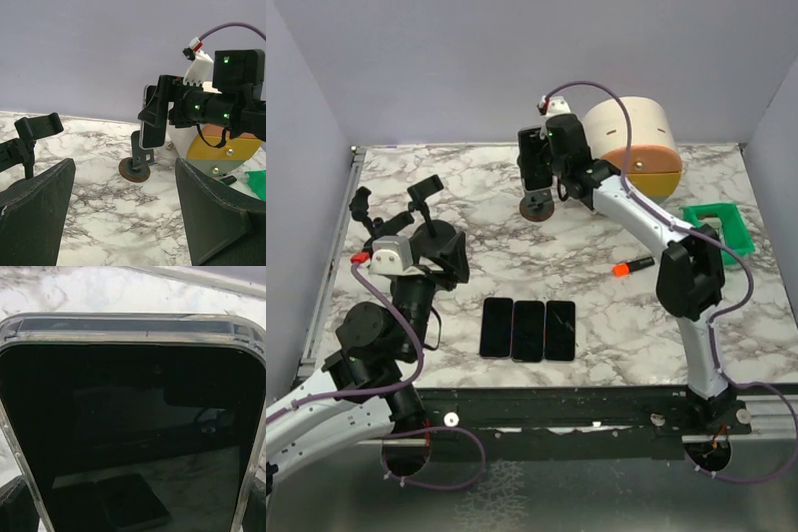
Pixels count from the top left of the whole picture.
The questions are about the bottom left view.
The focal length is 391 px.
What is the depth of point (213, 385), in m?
0.098
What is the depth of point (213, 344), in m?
0.089
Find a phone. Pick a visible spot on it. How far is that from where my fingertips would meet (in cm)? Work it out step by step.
Where the fingertips would meet: pixel (139, 486), depth ~ 14.9 cm
Phone: pixel (132, 443), depth ~ 11.5 cm
Forward = object depth - fingertip depth = 11.5 - 14.9 = -3.4 cm
Right of the fingertips ~ -0.1 cm
Down from the fingertips ~ -1.7 cm
Distance = sqrt(forward**2 + right**2 + down**2) = sqrt((-3.4)**2 + (-0.1)**2 + (-1.7)**2) = 3.8 cm
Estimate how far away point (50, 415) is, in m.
0.107
